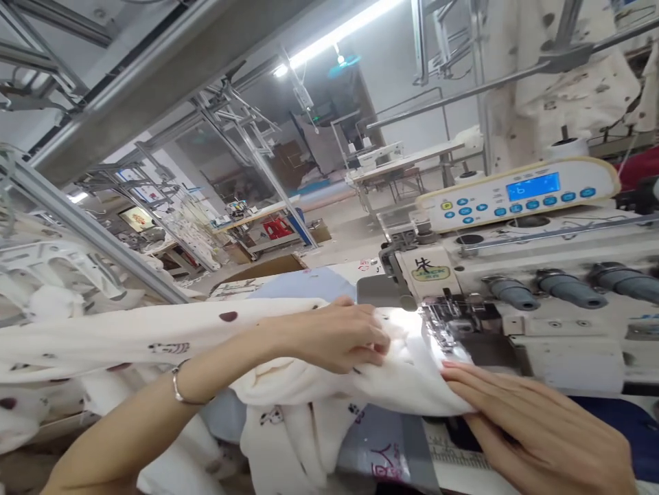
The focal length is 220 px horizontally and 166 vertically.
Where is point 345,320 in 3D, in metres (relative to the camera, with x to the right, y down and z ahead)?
(0.014, 0.093, 0.212)

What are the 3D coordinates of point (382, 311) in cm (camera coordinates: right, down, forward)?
(6.4, 11.0, 29.7)

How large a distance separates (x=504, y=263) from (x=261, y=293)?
610 millimetres

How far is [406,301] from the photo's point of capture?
0.841 ft

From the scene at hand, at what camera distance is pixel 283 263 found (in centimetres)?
123.3

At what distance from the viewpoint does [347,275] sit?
2.206ft

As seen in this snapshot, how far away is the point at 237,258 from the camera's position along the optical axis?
2.72 metres

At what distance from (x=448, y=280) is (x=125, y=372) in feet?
1.56

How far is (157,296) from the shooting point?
0.63m

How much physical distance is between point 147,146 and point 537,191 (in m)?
3.04

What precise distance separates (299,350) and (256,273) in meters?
1.06

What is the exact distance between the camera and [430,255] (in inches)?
9.45

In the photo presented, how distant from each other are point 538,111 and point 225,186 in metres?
8.08

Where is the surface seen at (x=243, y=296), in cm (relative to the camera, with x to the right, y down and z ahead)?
(-29.6, 22.3, 69.9)

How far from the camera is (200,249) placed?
9.130 feet

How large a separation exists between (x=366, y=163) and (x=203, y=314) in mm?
2397

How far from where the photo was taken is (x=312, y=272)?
0.71 meters

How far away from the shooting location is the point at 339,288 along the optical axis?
2.059 feet
